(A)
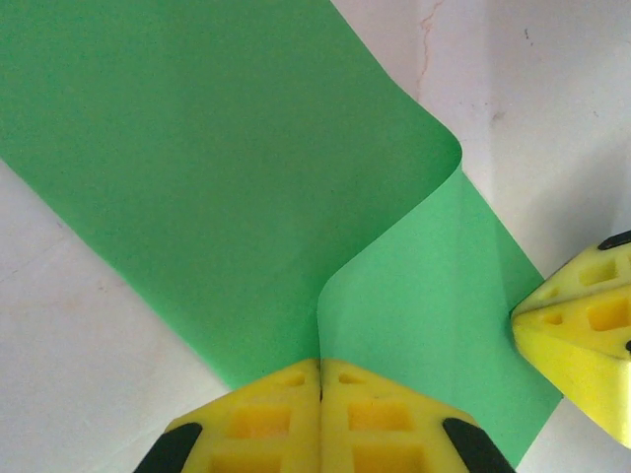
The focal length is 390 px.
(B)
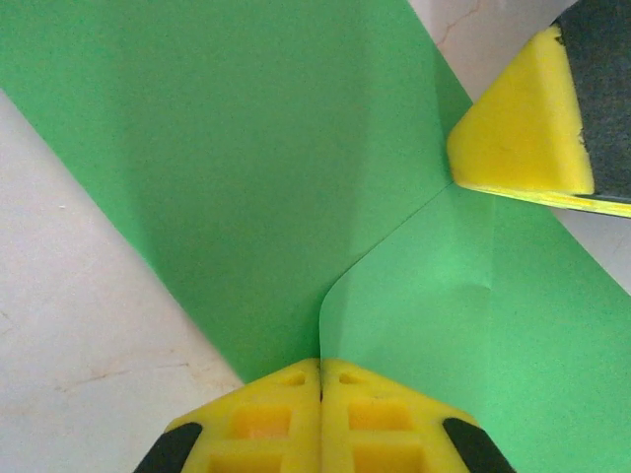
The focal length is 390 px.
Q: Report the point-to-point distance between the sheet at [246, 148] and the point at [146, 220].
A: 2.9 centimetres.
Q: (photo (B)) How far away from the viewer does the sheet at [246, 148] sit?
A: 9.4 centimetres.
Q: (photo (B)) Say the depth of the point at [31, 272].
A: 8.0 centimetres.
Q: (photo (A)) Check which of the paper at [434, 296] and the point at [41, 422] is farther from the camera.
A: The paper at [434, 296].
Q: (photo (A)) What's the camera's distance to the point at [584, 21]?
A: 15.0 centimetres.
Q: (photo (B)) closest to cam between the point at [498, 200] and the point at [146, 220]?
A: The point at [146, 220].
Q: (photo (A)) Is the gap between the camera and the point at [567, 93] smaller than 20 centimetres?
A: Yes.
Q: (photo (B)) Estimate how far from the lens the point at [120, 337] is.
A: 8.4 centimetres.
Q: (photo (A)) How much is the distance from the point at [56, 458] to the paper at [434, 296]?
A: 10.9 centimetres.
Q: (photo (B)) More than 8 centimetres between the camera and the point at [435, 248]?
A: Yes.
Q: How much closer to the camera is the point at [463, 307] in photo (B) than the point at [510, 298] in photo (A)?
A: 2.3 centimetres.
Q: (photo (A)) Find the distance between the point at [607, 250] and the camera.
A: 12.1 centimetres.
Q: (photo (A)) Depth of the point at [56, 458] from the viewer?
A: 9.1 centimetres.
